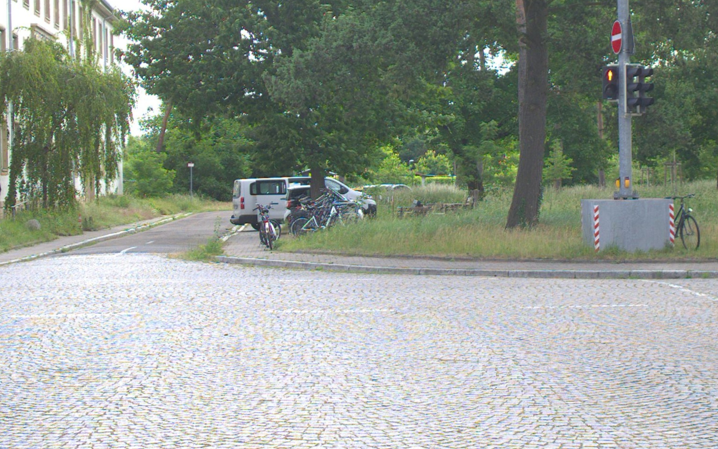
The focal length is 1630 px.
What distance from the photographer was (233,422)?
10512 mm

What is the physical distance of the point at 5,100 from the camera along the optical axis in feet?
196

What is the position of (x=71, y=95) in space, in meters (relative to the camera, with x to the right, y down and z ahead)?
(-10.35, -4.60, 58.57)

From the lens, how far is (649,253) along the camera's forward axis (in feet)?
94.0

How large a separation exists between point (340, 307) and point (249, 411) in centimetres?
900

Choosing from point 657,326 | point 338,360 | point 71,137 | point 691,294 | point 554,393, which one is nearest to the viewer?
point 554,393

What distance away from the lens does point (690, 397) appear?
11.6 metres

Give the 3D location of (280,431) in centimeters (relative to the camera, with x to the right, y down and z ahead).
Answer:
(-49, 127, 1011)

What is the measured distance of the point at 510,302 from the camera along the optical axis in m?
20.5

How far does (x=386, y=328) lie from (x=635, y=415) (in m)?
6.79

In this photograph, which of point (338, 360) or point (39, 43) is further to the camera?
point (39, 43)

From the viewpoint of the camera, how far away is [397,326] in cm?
1754

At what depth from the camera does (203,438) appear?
9807 mm

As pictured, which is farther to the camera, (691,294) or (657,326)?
(691,294)

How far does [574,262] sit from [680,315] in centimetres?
1039

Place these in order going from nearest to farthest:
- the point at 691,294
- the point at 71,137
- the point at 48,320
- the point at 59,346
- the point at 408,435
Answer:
the point at 408,435 < the point at 59,346 < the point at 48,320 < the point at 691,294 < the point at 71,137

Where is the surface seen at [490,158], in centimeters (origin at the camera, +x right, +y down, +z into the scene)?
(559, -278, 6935)

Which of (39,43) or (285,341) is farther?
(39,43)

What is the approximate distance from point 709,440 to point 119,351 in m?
6.98

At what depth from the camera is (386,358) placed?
14343 millimetres

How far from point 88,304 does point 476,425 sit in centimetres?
1157

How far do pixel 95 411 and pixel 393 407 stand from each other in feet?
6.67

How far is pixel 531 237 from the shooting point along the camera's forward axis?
1223 inches
